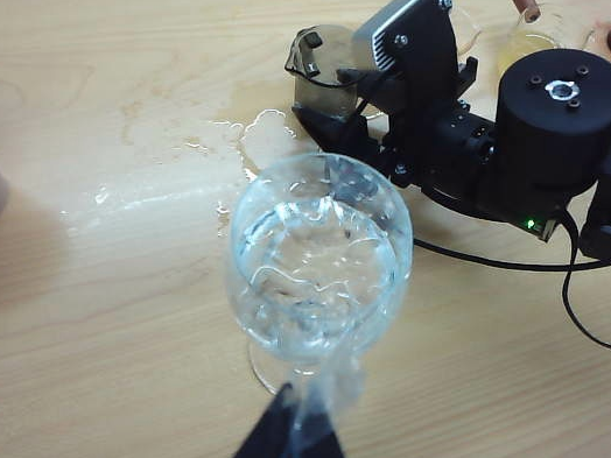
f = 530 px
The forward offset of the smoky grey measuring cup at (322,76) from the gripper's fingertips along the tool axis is 31.4 centimeters.
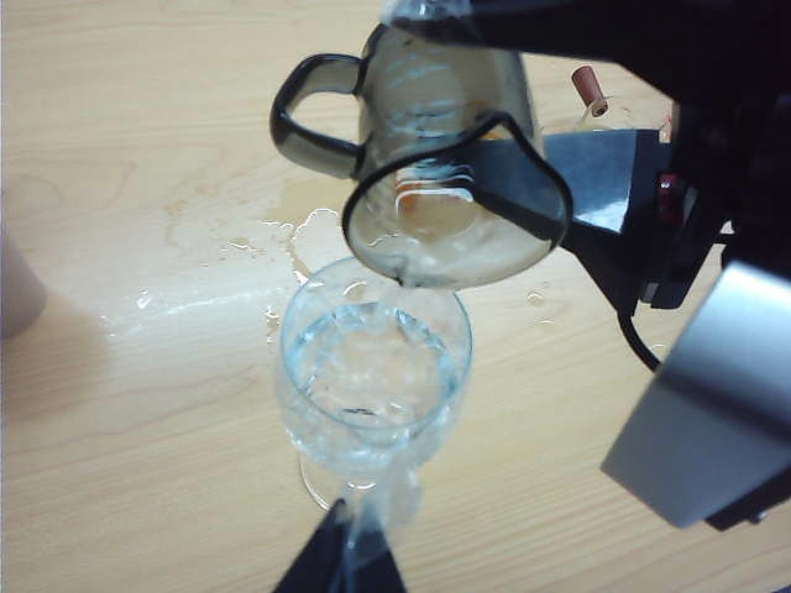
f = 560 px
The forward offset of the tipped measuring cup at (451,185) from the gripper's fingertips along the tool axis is 7.7 centimeters.
